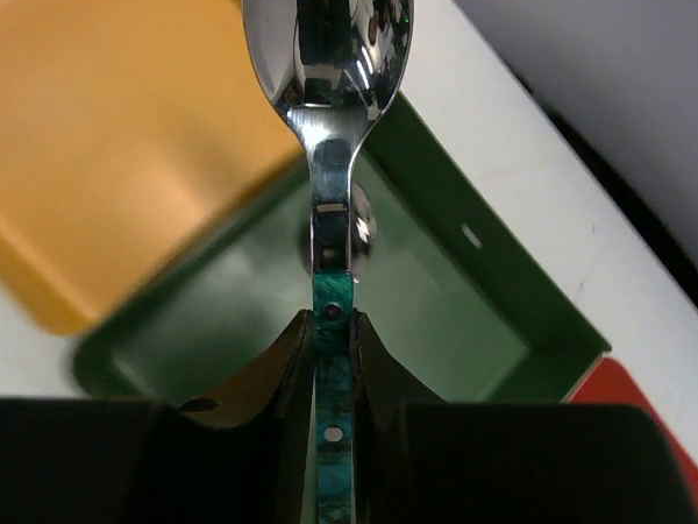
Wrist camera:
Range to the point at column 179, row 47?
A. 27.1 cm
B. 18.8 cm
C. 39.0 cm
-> A
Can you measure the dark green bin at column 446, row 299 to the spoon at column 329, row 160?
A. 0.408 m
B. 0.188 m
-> B
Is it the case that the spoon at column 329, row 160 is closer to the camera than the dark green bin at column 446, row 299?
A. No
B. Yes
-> B
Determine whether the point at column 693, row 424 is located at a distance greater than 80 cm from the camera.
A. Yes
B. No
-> B
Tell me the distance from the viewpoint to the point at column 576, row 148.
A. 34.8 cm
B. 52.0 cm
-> A
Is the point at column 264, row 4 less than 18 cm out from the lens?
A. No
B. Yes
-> B
